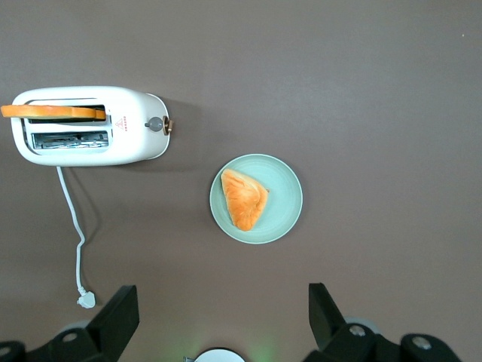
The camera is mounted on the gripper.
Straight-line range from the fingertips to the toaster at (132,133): 38.4 cm.
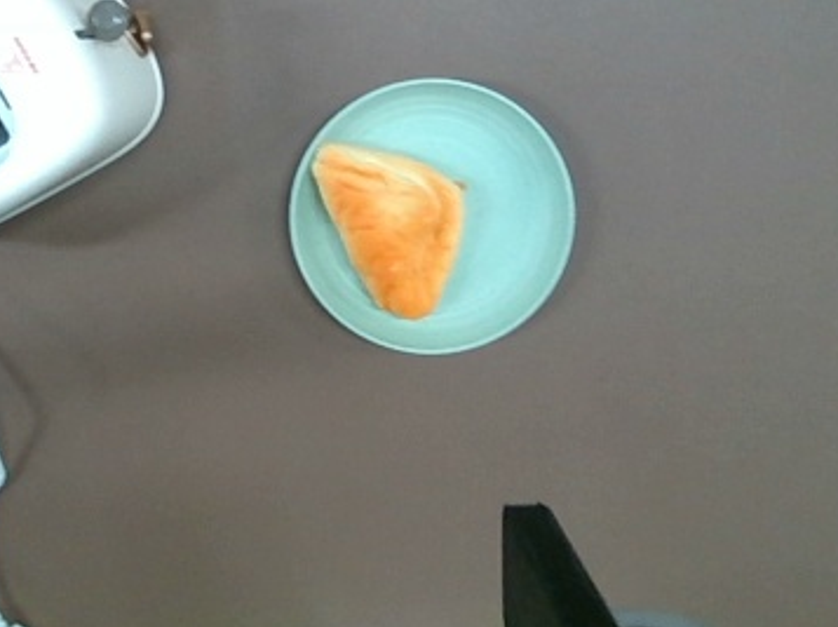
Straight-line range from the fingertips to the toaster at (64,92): 39.6 cm.
